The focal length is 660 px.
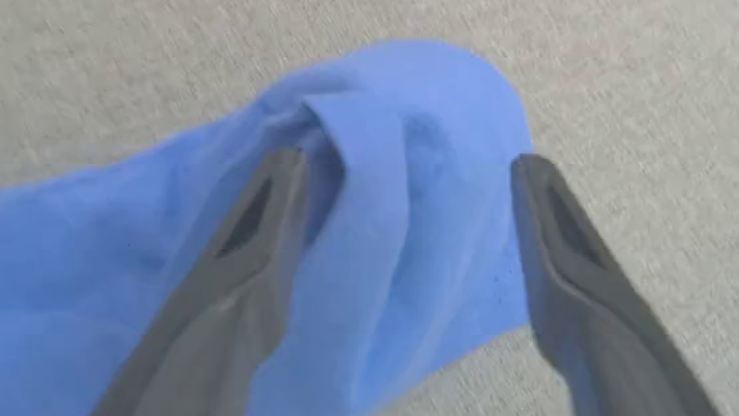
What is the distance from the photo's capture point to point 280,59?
19.8 centimetres

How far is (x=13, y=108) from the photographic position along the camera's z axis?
174mm

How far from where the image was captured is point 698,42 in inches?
9.95

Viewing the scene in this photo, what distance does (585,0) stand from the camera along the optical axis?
240 mm

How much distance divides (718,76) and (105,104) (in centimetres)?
22.3

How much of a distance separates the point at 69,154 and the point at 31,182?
0.038 ft

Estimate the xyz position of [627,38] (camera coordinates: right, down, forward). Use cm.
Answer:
(9.8, -6.4, 24.1)

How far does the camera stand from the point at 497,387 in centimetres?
19.8

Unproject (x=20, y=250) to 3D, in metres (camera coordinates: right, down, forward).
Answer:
(-0.086, 0.010, 0.166)

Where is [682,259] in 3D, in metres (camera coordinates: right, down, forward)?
(0.106, 0.017, 0.225)

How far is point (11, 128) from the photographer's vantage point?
173 millimetres

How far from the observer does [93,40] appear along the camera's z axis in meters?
0.184

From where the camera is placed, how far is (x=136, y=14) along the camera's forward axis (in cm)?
18.9

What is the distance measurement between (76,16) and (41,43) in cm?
1.2

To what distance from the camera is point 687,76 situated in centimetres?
24.6
